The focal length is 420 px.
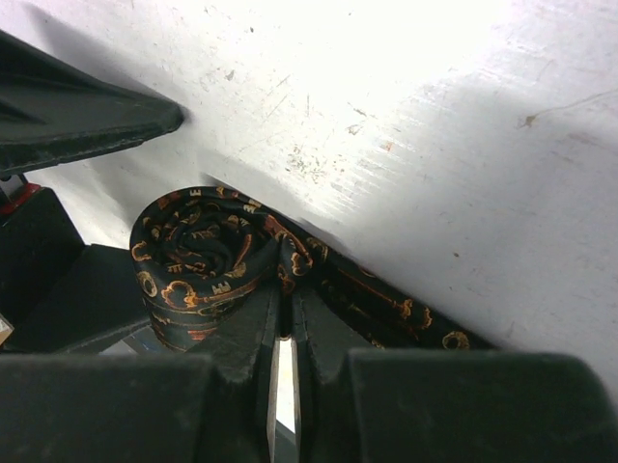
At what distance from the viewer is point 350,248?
12.5 cm

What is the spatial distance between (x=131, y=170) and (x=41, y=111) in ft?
0.19

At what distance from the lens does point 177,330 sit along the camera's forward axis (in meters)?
0.13

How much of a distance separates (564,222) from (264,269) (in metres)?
0.08

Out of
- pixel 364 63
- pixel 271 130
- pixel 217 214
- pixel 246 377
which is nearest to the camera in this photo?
pixel 246 377

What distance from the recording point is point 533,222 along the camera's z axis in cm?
8.4

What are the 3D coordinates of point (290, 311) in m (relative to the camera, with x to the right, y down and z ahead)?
(-0.006, 0.025, 0.133)

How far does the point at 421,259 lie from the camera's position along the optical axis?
4.33 inches

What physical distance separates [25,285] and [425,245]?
0.17m

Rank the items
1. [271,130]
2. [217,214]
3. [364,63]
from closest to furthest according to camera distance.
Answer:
[364,63] → [271,130] → [217,214]

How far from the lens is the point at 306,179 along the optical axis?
11.6 centimetres

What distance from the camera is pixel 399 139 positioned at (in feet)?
0.30

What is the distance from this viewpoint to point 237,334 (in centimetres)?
8.8

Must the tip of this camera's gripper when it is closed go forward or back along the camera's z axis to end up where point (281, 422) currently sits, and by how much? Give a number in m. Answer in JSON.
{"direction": "forward", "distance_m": 0.164}

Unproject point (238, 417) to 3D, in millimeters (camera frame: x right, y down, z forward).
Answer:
(-9, 23, 52)

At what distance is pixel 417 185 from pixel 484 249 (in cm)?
2.1

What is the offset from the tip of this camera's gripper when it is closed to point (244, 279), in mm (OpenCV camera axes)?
(-11, -4, -26)

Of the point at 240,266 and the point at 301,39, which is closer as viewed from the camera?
the point at 301,39

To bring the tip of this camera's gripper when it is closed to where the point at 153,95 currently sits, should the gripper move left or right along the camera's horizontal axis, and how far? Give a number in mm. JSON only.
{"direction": "left", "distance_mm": 42}

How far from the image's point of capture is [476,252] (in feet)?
0.32

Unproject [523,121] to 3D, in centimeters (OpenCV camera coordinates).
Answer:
(3.7, -1.9, 7.3)

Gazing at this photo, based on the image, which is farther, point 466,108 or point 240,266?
point 240,266

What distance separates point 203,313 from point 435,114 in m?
0.08

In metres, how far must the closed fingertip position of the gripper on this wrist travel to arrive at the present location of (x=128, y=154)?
0.09

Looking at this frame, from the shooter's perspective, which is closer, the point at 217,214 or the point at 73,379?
the point at 73,379

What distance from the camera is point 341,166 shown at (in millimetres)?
105

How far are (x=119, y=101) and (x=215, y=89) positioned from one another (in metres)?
0.04
